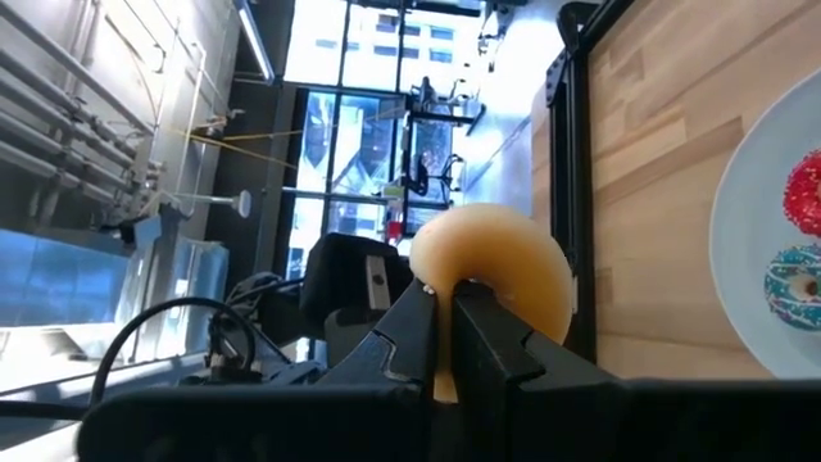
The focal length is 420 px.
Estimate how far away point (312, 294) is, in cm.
20.8
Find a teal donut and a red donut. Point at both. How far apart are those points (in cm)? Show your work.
Teal donut: at (794, 289), depth ~ 22.8 cm
Red donut: at (804, 193), depth ~ 22.6 cm
Difference across the image ~ 5.3 cm
Depth difference = 22.8 - 22.6 = 0.2 cm
Distance = sqrt(difference across the image**2 + depth difference**2) = sqrt(5.3**2 + 0.2**2) = 5.3 cm
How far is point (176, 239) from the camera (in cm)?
292.9
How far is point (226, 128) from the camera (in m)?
4.057
